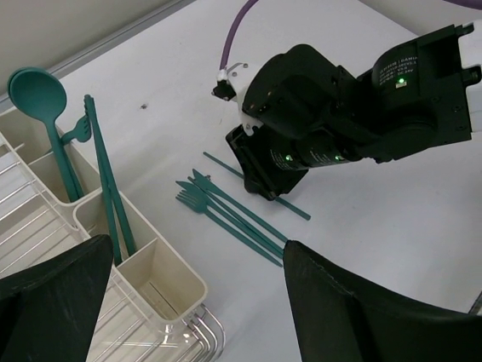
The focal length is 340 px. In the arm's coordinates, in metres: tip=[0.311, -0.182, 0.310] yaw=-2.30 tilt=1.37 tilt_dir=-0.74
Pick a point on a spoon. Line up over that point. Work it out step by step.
Spoon: pixel (36, 93)
Going straight down, the gripper lands at: (194, 299)
Error right in the image ≈ -0.135 m
Error up in the image ≈ 0.156 m
Image right, in the arm's axes = (cos(yaw), sin(yaw)) = (cos(-2.30), sin(-2.30)) = (-0.666, -0.746)
Image up, in the arm's axes = (-sin(yaw), cos(yaw)) = (0.746, -0.666)
Move = error right × image right + error up × image up = -0.135 × (-0.666, -0.746) + 0.156 × (0.746, -0.666) = (0.206, -0.003) m
Goal = tip + move = (0.311, -0.182) + (0.206, -0.003) = (0.517, -0.185) m
Length of the move = √(0.206² + (-0.003)²) = 0.206 m
Lined up already (within 0.02 m)? 0.206 ≥ 0.02, so no
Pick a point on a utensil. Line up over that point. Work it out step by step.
Utensil: pixel (221, 163)
Going straight down, the gripper lands at: (194, 299)
Error right in the image ≈ 0.036 m
Error up in the image ≈ 0.244 m
Image right, in the arm's axes = (cos(yaw), sin(yaw)) = (cos(-2.30), sin(-2.30)) = (-0.666, -0.746)
Image up, in the arm's axes = (-sin(yaw), cos(yaw)) = (0.746, -0.666)
Move = error right × image right + error up × image up = 0.036 × (-0.666, -0.746) + 0.244 × (0.746, -0.666) = (0.158, -0.189) m
Goal = tip + move = (0.311, -0.182) + (0.158, -0.189) = (0.469, -0.371) m
Length of the move = √(0.158² + (-0.189)²) = 0.246 m
Lined up already (within 0.02 m)? 0.246 ≥ 0.02, so no
